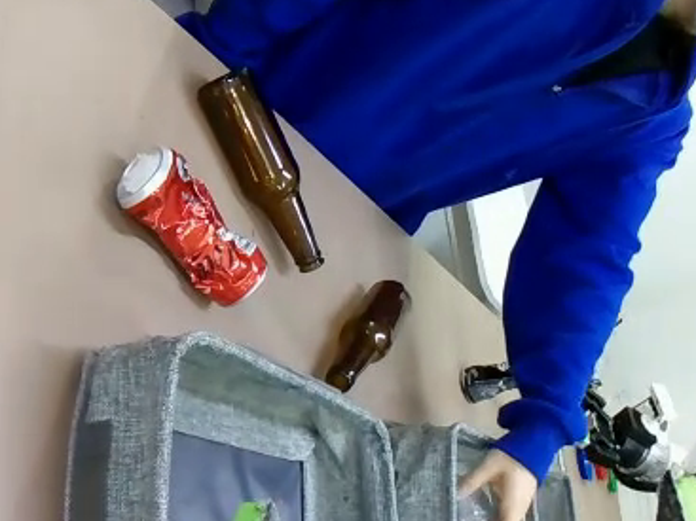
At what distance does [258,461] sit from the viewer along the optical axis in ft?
1.667

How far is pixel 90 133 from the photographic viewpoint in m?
0.457

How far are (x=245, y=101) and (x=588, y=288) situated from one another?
45.3 centimetres

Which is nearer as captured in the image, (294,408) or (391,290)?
(294,408)

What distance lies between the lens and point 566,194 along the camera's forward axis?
2.701 feet

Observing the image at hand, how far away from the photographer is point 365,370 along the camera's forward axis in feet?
2.383

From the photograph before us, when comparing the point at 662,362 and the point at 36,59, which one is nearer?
the point at 36,59

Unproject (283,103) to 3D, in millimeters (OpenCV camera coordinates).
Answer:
(-71, -176, 753)

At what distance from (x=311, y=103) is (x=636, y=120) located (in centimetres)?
36.9

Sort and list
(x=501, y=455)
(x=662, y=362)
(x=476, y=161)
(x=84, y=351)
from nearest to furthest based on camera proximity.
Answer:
(x=84, y=351) < (x=501, y=455) < (x=476, y=161) < (x=662, y=362)

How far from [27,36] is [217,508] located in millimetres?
355

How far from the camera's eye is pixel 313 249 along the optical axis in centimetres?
62.8

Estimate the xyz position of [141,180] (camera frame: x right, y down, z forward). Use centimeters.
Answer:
(-13.8, -5.5, 44.5)

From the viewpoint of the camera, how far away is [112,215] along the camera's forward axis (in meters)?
0.455

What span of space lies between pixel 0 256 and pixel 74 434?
0.111 meters

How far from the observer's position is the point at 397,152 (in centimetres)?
80.1

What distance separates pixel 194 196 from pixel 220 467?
193 mm

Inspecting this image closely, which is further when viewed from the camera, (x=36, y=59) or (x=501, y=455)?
(x=501, y=455)

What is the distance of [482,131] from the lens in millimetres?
777

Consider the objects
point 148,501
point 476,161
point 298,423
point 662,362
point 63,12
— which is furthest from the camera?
point 662,362

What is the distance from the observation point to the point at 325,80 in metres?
0.728

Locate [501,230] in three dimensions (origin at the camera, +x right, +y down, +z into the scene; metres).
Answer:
(0.369, -0.076, 1.627)

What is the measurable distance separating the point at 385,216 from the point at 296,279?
287 millimetres
